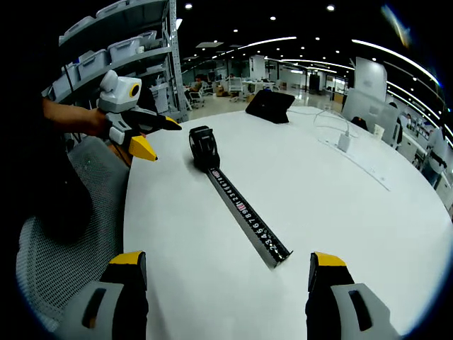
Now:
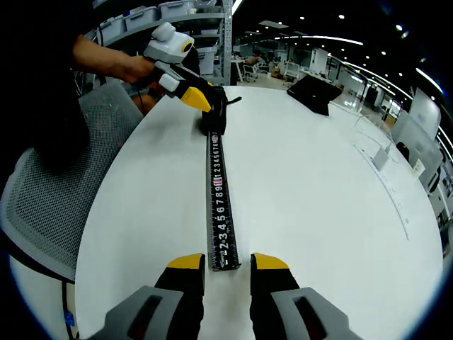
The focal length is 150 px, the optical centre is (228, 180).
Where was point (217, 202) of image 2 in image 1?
[250, 221]
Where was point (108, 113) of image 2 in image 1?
[98, 171]
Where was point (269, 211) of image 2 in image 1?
[285, 213]
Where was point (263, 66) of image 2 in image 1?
[207, 88]
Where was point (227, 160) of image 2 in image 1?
[235, 188]
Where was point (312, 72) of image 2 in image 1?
[254, 80]
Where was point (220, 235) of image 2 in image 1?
[266, 242]
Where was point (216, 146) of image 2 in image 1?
[221, 179]
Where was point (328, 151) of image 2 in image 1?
[301, 154]
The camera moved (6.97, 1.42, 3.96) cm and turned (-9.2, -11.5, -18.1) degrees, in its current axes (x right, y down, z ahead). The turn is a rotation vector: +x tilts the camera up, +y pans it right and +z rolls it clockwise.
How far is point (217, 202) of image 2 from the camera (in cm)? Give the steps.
Match in image 1: (250, 221)
Lens distortion: small
Corrected for the turn = (250, 221) rotated by (9.2, 11.5, 18.1) degrees = (270, 207)
Parallax in x = 270 − 217 = 53 px
Pixels from centre = 270 − 228 = 42 px
Depth = (focal length × move right − pixels from centre × move ahead) ÷ parallax = (150 × 6.97 − 42 × 3.96) ÷ 53 = (1045.5 − 166.32) ÷ 53 = 879.18 ÷ 53 = 16.6 cm
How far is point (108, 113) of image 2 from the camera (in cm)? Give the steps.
Match in image 1: (98, 171)
Lens distortion: too large to triangulate
Depth by eye ≈ 24.5 cm
